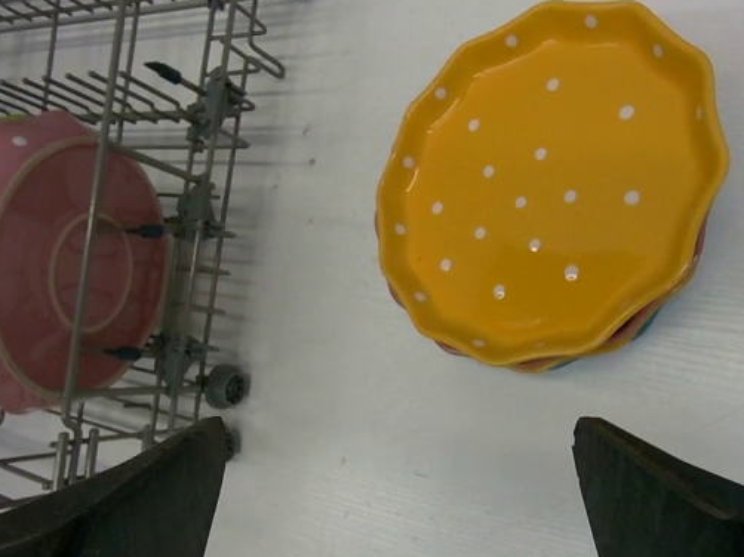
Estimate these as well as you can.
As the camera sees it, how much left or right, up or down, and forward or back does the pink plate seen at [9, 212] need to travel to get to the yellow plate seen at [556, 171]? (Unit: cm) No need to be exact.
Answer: 29 cm to the right, 2 cm up and 1 cm back
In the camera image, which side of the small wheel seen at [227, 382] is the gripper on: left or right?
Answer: Right
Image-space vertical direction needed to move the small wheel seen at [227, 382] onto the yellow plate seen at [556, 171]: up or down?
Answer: Up
